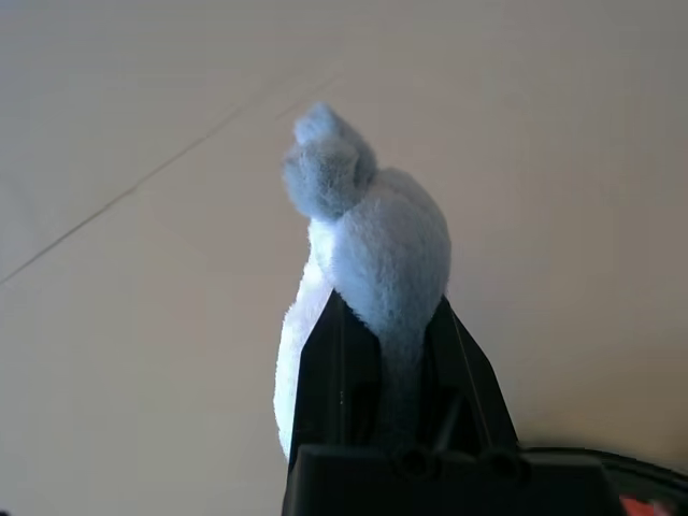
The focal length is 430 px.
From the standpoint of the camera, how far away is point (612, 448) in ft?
0.529

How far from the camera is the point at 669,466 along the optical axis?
154 millimetres

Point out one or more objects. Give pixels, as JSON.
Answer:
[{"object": "grey plush charm", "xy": [389, 242]}]
